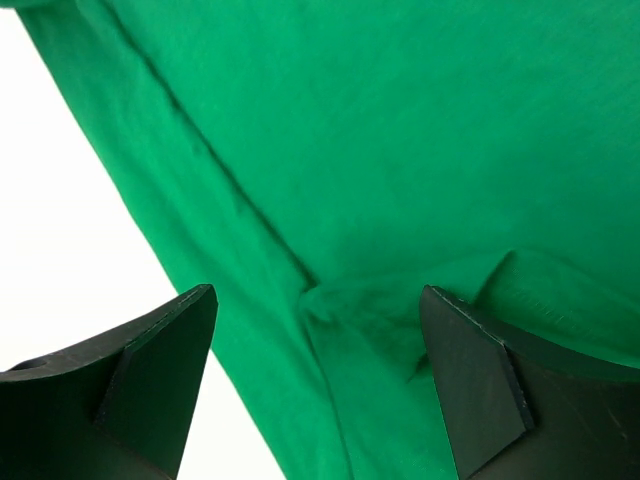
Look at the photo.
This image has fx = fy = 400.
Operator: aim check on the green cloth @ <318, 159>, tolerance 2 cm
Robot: yes
